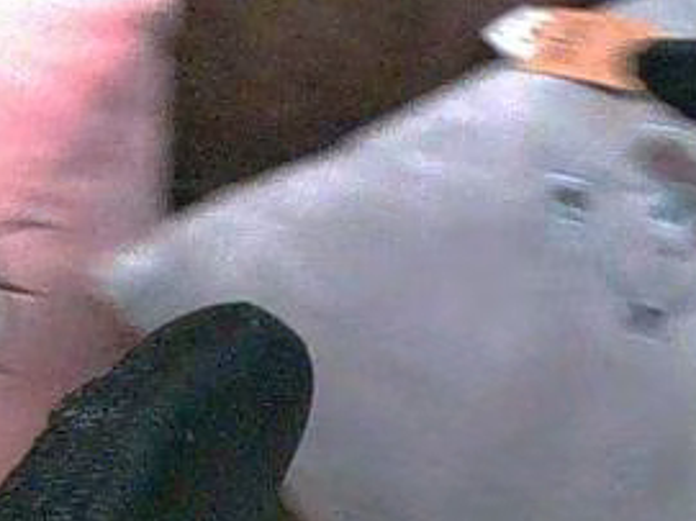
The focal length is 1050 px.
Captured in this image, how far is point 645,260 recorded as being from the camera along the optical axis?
1.305 feet

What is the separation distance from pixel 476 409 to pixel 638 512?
0.087m

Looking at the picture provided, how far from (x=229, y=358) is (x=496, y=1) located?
362 mm

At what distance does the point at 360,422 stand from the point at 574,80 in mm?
158

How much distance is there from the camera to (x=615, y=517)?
1.343 feet

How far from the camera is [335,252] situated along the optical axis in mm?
386

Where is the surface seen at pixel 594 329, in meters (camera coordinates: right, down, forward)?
(0.095, 0.027, 0.392)

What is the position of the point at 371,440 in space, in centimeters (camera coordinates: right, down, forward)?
(0.9, 6.7, 39.3)

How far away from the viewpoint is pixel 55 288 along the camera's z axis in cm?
38.9

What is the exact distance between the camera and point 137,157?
37.9 cm

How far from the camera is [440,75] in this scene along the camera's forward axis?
17.84 inches

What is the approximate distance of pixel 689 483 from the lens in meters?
0.417

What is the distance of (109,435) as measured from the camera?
0.076 meters

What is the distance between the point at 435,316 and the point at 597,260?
67 millimetres

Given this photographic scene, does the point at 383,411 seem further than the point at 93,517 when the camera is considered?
Yes

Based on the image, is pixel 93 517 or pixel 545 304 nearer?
pixel 93 517

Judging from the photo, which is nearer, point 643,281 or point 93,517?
point 93,517

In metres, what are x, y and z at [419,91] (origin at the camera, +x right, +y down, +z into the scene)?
(0.032, -0.074, 0.459)

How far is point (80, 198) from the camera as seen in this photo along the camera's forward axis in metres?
0.374

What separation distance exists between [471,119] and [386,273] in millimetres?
70
